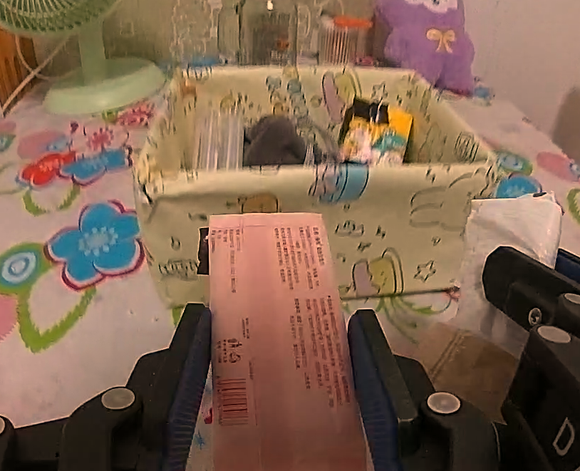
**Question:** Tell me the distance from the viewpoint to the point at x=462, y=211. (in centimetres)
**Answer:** 23.0

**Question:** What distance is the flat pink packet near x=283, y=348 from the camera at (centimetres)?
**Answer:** 11.7

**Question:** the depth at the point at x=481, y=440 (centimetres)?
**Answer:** 6.6

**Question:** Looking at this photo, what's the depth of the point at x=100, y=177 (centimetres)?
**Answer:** 37.3

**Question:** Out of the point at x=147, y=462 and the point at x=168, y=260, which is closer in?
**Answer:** point at x=147, y=462

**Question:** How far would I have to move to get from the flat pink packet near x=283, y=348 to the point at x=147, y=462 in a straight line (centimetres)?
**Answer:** 5.6

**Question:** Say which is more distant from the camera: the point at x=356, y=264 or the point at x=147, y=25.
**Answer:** point at x=147, y=25

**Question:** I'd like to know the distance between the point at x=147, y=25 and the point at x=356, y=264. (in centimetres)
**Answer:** 54.7

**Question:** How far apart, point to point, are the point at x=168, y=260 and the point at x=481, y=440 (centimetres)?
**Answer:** 19.4

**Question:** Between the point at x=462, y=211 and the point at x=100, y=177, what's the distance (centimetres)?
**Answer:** 30.7

